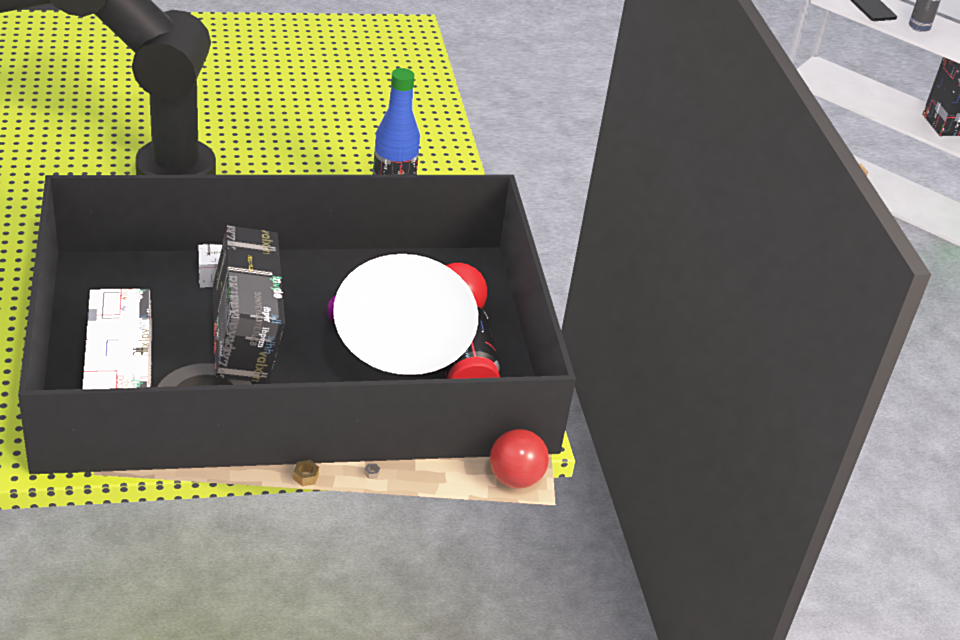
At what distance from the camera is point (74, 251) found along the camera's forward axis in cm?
185.4

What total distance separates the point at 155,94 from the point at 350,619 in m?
0.993

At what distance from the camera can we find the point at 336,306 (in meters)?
1.684

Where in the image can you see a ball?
(519, 458)

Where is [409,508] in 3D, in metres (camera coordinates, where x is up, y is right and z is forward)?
(-0.347, -0.130, 2.620)

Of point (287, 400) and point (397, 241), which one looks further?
point (397, 241)

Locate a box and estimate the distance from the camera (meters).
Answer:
[118, 339], 1.634 meters

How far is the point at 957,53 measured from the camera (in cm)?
325.7

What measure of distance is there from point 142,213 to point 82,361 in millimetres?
233

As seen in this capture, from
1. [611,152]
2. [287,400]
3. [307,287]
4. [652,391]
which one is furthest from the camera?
[611,152]

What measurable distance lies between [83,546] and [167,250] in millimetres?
816

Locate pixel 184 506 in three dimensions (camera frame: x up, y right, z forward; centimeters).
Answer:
(-33.6, -53.3, 256.5)

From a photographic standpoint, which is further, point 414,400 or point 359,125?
point 359,125

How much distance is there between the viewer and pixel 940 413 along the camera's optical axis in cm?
298.4

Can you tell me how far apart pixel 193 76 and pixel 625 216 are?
95.5 centimetres

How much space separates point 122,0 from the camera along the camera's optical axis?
1.811 m

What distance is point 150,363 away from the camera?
1687 millimetres

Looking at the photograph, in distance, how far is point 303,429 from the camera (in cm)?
158.0

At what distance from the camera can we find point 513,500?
5.275 feet
